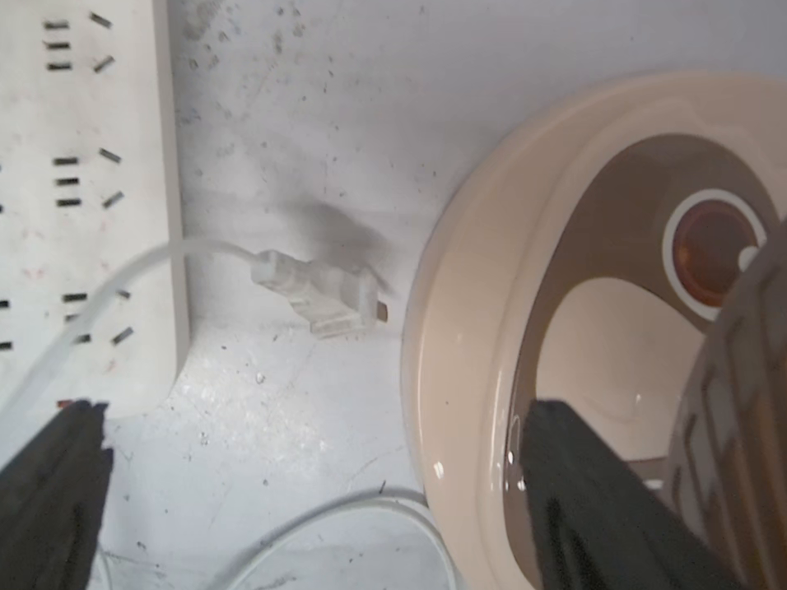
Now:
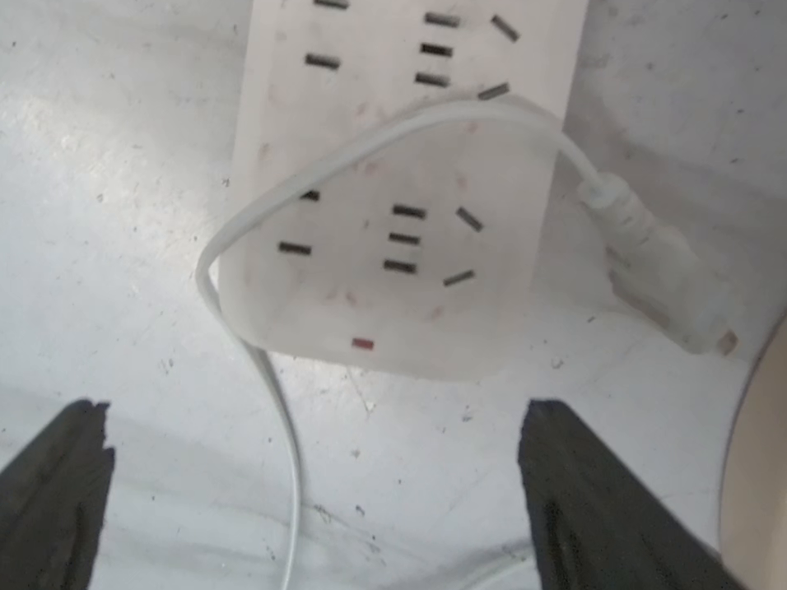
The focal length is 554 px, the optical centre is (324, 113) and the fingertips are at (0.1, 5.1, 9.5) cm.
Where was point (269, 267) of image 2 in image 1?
out of view
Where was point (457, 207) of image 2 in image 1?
[107, 285]
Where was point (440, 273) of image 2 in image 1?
[108, 335]
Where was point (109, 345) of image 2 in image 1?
out of view
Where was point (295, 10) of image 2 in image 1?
out of view
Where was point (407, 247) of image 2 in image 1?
[80, 323]
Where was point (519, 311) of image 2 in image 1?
[172, 347]
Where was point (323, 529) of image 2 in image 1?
[116, 571]
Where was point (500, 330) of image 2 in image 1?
[161, 365]
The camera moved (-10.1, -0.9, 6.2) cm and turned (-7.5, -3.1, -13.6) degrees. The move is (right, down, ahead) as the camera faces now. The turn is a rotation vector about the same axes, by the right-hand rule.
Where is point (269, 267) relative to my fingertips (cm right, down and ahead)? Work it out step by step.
Same point in image 1: out of view, so can't triangulate
Depth: about 13.3 cm
Right of the camera: about -1.3 cm
Down from the camera: about 3.5 cm
Offset = (right, down, depth) - fingertips = (-1.3, 3.5, 13.3) - (0.1, 5.1, 9.5) = (-1.4, -1.6, 3.8) cm
If I closed now, would that point be between the fingertips? no
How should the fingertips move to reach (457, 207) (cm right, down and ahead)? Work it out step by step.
Same point in image 1: (107, 285)
Lens distortion: small
Corrected for the turn = (107, 285) rotated by (7.5, 3.1, 13.6) degrees = (121, 157)
Shift in x = 121 - 457 = -336 px
Pixels from centre = 121 - 324 = -203 px
Depth = (focal length * move right - pixels from centre * move ahead) / shift = (554 * (-10.1) - (-203) * 6.2) / (-336) = (-5595.4 - (-1258.6)) / (-336) = -4336.8 / (-336) = 12.9 cm
Right of the camera: about 3.1 cm
Down from the camera: about 2.0 cm
Offset = (right, down, depth) - fingertips = (3.1, 2.0, 12.9) - (0.1, 5.1, 9.5) = (3.0, -3.1, 3.4) cm
If I closed now, would that point be between the fingertips? no
